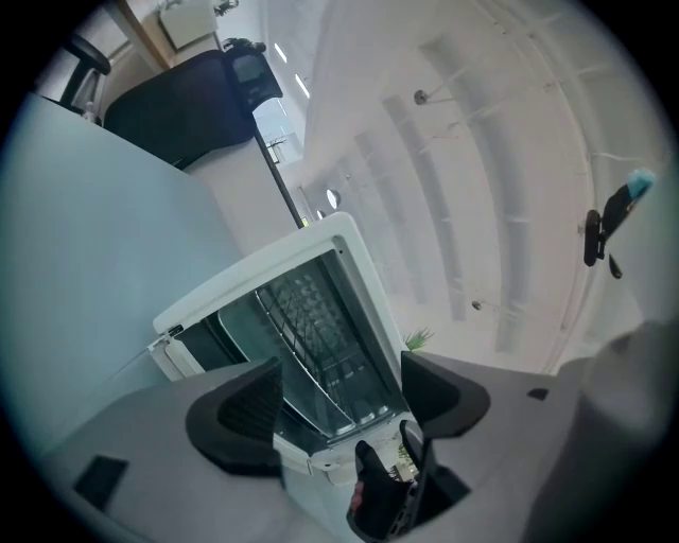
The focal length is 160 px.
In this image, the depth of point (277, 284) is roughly 37.4 cm.
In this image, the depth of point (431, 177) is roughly 240.6 cm.
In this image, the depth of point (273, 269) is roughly 13.7 cm.
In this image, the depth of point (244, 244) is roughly 51.7 cm.
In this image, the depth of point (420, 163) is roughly 239.6 cm.
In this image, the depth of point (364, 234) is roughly 518.8 cm.
